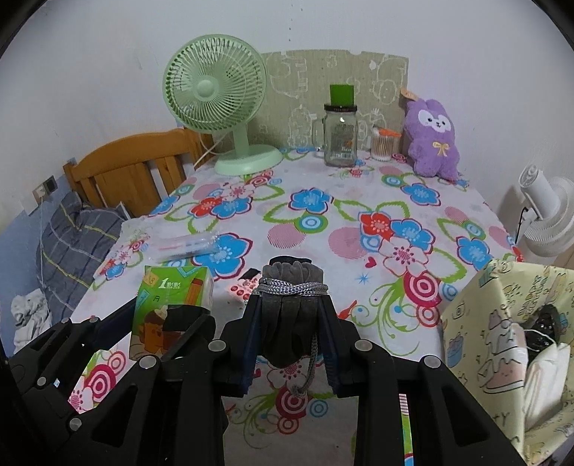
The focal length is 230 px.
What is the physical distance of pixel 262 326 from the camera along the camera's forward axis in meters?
0.110

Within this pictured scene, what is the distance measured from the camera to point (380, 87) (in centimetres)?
47.4

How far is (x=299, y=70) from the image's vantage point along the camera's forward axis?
0.488 m

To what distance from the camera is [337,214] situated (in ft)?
1.153

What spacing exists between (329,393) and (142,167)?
0.889m

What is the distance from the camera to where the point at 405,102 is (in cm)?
46.8

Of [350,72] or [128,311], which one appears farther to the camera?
[350,72]

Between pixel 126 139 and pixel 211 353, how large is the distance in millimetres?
889

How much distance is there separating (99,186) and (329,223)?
110.6 centimetres

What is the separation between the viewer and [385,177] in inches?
17.55

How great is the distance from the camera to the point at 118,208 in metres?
0.813

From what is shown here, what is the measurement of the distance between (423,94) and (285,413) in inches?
27.61

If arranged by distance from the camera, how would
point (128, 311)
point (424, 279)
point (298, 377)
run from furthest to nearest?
point (424, 279), point (298, 377), point (128, 311)

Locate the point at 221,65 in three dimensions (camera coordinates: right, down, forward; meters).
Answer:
(-0.117, -0.300, 0.318)

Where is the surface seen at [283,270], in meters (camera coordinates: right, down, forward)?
(-0.002, 0.021, 0.124)

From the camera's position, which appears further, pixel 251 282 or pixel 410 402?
pixel 251 282

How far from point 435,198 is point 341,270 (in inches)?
10.60

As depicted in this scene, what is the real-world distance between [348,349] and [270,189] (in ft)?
1.266

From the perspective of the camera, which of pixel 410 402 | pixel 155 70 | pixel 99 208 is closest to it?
pixel 410 402

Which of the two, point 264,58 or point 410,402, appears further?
point 264,58

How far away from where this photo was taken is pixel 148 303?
0.126m

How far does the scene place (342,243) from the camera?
299 mm

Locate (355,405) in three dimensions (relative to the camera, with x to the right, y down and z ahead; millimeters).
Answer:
(57, 141, 143)
